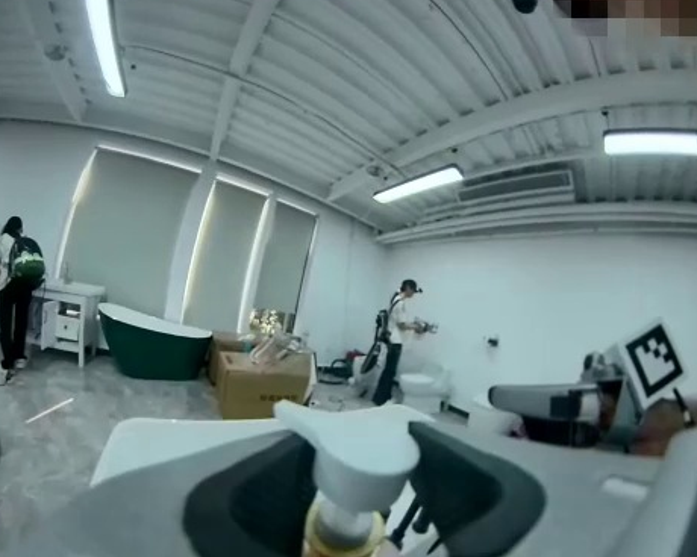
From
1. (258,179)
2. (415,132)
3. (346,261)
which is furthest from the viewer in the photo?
(346,261)

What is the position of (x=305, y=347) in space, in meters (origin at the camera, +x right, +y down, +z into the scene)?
(-0.420, 0.659, 2.115)

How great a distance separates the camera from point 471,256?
3064 millimetres

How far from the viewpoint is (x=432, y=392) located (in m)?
2.52

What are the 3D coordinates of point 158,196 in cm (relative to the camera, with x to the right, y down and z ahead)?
(-237.4, -110.8, 239.3)

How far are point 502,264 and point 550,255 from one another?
0.62m

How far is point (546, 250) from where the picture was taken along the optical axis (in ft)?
7.40

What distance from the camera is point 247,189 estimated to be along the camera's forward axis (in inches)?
122.59

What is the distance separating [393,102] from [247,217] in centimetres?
234.2

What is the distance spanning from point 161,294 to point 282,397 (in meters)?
2.05

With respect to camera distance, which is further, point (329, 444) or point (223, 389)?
point (223, 389)

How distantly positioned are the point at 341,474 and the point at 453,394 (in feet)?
10.89

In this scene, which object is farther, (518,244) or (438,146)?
(518,244)

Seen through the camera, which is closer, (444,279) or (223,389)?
(223,389)

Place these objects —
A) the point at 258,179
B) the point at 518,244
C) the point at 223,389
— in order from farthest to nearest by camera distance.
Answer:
the point at 258,179 → the point at 518,244 → the point at 223,389

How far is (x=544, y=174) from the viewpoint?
1.78 meters

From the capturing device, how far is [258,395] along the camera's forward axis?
1.70 metres

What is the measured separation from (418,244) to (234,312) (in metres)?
3.16

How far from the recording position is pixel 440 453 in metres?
0.08

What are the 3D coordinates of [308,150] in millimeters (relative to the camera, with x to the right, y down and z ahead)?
(-496, -1599, 2702)

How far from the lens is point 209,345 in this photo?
229.9 centimetres

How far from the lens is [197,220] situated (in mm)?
2687

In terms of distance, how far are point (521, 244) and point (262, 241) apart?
349.3 centimetres
